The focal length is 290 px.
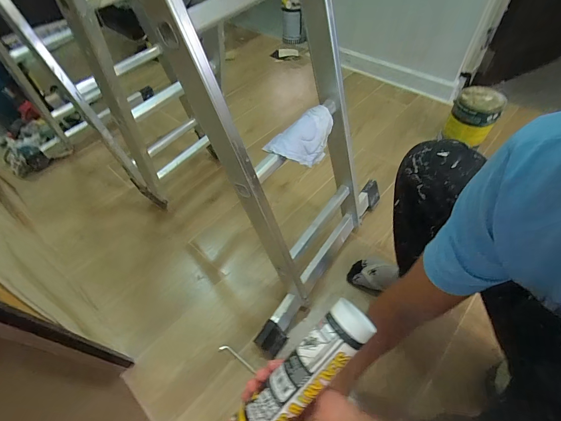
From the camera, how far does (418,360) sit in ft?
2.410

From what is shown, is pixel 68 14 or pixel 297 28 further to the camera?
pixel 297 28

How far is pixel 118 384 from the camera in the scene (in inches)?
28.39

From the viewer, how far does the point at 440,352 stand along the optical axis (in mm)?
751

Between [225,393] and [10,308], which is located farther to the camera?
[225,393]

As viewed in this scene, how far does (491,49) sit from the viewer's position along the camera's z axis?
1.340m

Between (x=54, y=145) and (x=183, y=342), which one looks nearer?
(x=183, y=342)

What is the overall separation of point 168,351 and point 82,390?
198mm

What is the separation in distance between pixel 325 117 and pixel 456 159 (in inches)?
11.40

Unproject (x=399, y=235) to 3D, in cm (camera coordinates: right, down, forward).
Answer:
(28.8, 5.9, 69.4)

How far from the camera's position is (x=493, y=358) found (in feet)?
2.402

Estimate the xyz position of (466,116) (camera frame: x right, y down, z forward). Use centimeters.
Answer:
(71.9, -36.3, 110.7)

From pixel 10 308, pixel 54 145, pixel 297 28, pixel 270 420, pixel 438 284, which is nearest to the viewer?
pixel 270 420

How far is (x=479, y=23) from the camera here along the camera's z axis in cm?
125.8

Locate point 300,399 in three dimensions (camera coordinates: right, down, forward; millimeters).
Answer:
(21, 197, 299)

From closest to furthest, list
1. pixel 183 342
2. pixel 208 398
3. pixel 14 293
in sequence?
pixel 14 293 < pixel 208 398 < pixel 183 342

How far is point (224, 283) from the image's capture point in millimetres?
895

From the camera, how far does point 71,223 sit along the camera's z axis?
3.548ft

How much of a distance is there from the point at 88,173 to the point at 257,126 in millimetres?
818

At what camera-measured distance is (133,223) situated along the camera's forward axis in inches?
42.33

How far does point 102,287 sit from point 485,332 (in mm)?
1094

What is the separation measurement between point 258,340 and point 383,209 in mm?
626

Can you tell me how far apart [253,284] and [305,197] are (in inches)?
16.16
